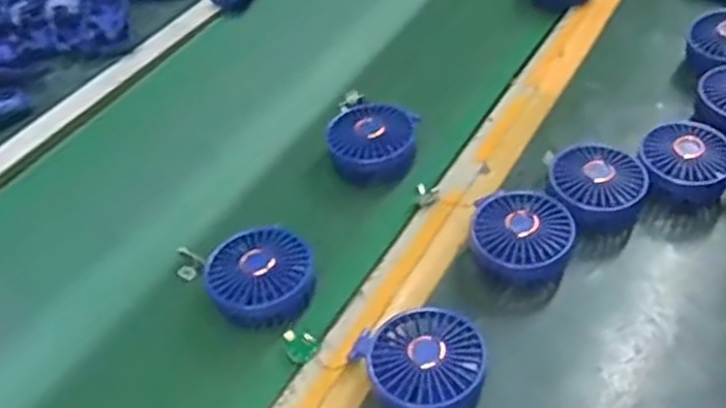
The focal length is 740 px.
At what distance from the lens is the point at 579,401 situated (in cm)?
53.6

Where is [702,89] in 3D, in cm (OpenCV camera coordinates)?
(34.2, -11.5, 71.5)

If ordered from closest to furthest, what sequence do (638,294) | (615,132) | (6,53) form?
(638,294), (615,132), (6,53)

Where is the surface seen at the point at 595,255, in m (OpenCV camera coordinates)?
(0.205, 0.046, 0.626)

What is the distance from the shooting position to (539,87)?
2.564ft

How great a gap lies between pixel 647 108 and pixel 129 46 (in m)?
0.601

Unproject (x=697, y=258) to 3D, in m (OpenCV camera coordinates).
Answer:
(0.300, 0.048, 0.624)

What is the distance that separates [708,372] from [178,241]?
49.5 centimetres

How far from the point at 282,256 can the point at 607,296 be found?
27.5 centimetres

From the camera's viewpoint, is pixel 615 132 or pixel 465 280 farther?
pixel 615 132

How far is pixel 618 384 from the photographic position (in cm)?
54.1

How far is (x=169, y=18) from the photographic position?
0.983 meters

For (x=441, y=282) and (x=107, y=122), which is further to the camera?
(x=107, y=122)

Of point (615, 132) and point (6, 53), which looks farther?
point (6, 53)

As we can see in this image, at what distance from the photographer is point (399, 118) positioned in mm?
734

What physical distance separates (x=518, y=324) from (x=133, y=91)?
491 mm

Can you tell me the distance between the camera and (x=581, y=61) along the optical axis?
819mm

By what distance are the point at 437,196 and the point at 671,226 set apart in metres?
0.219

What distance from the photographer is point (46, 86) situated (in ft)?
2.929

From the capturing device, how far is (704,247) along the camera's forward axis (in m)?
0.630

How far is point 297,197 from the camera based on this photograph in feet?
2.520

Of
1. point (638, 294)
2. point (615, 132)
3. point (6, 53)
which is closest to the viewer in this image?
point (638, 294)

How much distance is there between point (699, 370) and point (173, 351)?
429 millimetres
